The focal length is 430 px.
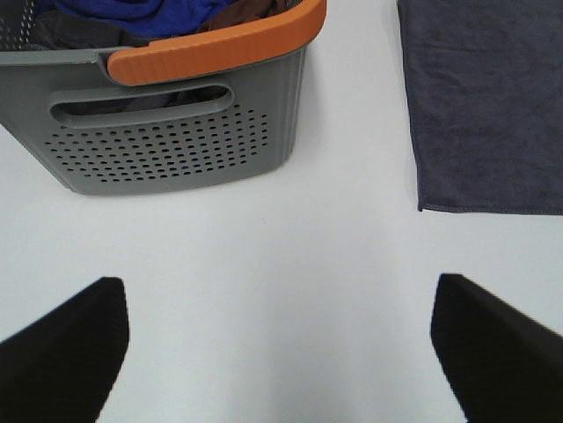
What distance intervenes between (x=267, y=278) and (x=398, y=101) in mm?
245

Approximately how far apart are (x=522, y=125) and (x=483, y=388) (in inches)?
17.22

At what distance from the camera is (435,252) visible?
1.302 ft

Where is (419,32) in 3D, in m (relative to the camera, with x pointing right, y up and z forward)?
(0.167, 0.192, 0.525)

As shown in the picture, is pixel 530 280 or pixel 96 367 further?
pixel 530 280

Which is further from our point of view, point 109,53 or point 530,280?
point 530,280

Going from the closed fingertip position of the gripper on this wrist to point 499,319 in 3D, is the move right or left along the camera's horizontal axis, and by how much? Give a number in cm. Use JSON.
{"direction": "right", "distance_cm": 4.6}

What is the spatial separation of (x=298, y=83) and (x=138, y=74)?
12.4cm

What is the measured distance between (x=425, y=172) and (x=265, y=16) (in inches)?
8.65

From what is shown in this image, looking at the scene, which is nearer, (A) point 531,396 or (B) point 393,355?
(A) point 531,396

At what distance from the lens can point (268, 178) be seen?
1.418ft

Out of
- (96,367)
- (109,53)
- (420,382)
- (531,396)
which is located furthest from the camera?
(420,382)

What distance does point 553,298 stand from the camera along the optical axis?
0.38m

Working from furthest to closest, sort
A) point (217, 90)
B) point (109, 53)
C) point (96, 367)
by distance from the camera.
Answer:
point (217, 90) > point (109, 53) > point (96, 367)

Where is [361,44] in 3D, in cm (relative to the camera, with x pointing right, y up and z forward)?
(9.8, 17.6, 52.0)

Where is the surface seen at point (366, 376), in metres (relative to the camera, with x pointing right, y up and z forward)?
(0.069, -0.146, 0.346)

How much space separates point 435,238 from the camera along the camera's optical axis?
15.88 inches

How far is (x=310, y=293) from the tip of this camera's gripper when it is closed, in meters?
0.26

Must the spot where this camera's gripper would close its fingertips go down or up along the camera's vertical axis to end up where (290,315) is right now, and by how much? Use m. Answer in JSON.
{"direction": "down", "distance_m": 0.073}

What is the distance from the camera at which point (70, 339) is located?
90 millimetres

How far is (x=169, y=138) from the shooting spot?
337mm

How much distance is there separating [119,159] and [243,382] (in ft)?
0.67

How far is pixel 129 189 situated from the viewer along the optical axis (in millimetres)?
402

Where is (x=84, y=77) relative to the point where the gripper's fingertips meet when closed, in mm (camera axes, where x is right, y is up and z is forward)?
(-117, 100, 142)

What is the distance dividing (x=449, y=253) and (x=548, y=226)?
10.1cm

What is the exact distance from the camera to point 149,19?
0.47 metres

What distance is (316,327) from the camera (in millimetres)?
364
